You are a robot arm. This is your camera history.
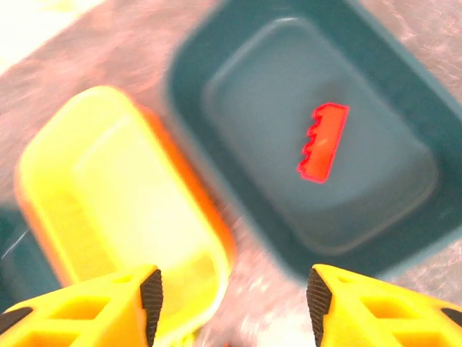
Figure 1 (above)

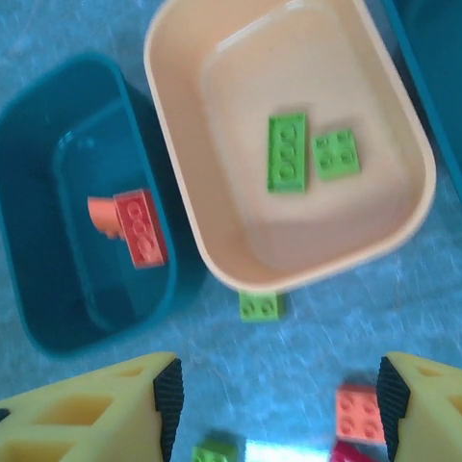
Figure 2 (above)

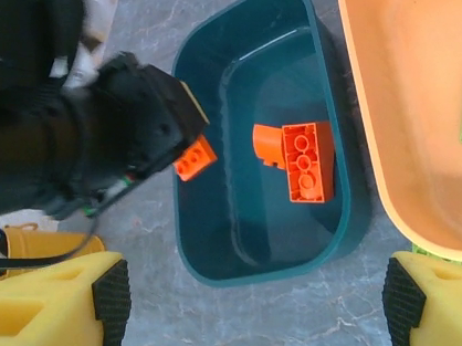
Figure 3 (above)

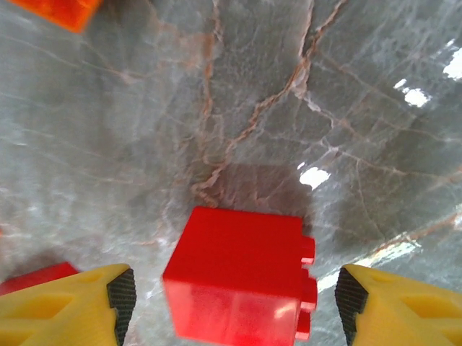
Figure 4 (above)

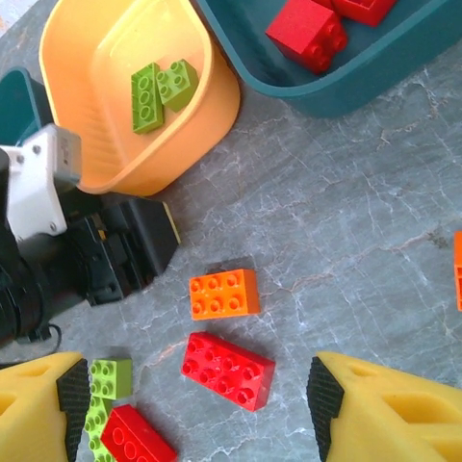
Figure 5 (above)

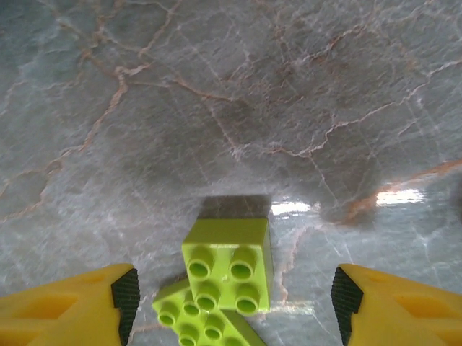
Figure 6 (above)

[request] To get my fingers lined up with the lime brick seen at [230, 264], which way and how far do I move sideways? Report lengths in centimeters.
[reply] Left 0.2 centimetres.
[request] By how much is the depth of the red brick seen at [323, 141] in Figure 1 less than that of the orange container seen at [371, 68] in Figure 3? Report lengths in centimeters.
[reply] 8.8 centimetres.
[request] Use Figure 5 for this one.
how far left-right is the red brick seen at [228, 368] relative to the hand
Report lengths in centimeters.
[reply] Right 2.2 centimetres.
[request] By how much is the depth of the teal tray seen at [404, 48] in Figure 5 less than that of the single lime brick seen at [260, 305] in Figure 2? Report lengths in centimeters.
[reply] 9.4 centimetres.
